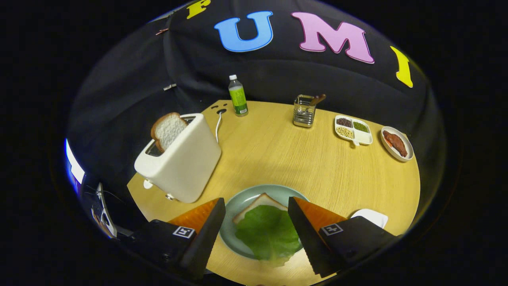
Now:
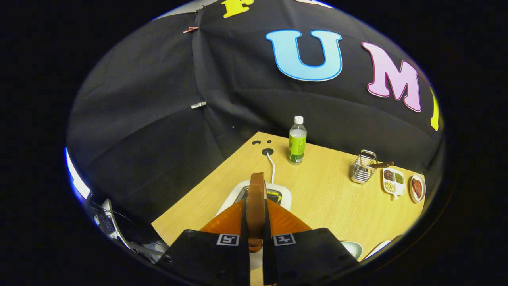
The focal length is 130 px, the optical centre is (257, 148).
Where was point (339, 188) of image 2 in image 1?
[280, 131]
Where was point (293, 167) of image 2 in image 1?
[238, 118]
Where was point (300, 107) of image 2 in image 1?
[246, 73]
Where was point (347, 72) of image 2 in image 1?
[279, 38]
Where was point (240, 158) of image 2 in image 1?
hidden
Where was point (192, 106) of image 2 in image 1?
[164, 88]
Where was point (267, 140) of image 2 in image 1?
[224, 104]
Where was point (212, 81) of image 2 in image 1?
[179, 66]
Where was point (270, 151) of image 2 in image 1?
[223, 111]
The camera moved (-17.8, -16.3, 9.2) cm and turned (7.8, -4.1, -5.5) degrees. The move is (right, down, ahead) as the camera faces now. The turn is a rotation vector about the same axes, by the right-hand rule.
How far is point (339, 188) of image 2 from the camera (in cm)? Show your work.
Match in image 1: (280, 131)
Lens distortion: too large to triangulate
Depth: about 37.5 cm
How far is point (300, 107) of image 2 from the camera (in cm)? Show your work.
Match in image 1: (246, 73)
Lens distortion: too large to triangulate
Depth: about 56.7 cm
